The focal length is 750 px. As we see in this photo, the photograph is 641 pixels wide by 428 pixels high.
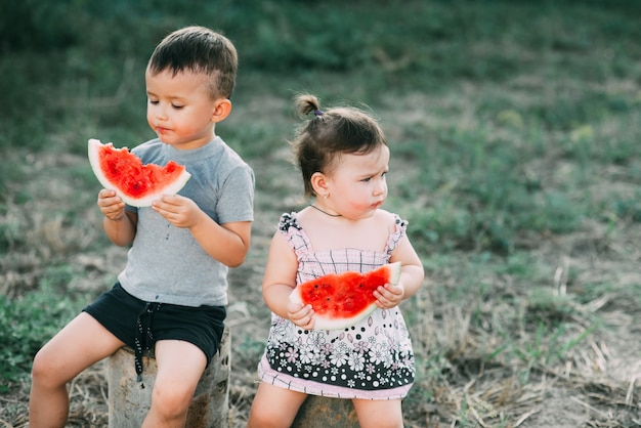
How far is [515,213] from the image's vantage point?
5.76m

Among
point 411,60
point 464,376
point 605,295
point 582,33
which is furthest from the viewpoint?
point 582,33

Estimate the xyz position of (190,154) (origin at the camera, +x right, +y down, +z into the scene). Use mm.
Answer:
(-527, -244, 3051)

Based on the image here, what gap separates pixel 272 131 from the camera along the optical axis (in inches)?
292

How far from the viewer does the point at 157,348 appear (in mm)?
2855

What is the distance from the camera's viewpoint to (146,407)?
296 centimetres

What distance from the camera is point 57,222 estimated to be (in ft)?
16.6

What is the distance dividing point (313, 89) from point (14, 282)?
16.1ft

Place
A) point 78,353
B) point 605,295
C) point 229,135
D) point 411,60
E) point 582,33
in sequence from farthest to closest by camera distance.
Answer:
point 582,33
point 411,60
point 229,135
point 605,295
point 78,353

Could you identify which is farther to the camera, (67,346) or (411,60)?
(411,60)

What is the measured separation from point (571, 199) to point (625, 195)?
1.49ft

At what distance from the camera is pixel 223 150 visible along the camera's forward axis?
10.1 feet

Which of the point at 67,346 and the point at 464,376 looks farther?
the point at 464,376

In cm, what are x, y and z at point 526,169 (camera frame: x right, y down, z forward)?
(183, -40, 666)

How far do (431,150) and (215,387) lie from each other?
176 inches

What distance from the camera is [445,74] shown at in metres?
9.48

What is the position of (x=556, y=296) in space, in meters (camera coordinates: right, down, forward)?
(1.43, 0.50, 4.54)

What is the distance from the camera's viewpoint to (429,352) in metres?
3.99

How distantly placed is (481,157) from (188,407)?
174 inches

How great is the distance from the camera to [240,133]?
7.18 m

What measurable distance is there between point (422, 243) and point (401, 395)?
98.3 inches

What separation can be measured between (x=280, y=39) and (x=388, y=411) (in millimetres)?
7633

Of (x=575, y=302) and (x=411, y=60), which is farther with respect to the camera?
(x=411, y=60)
